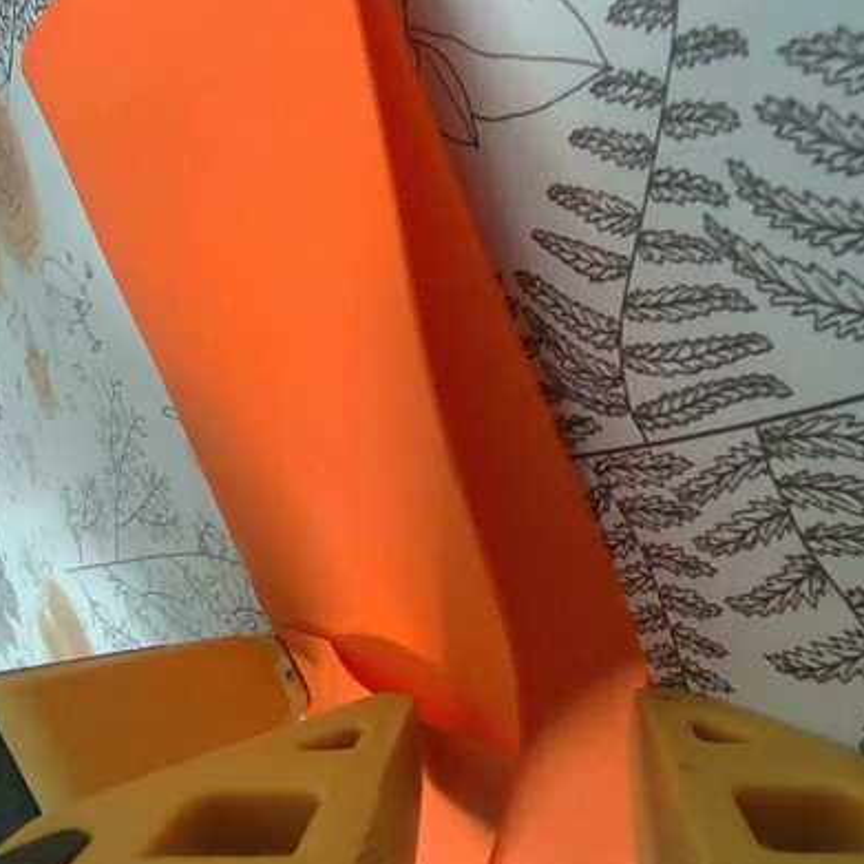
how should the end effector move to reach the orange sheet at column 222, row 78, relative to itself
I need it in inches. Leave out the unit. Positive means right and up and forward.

-1.4, 2.5, 1.7

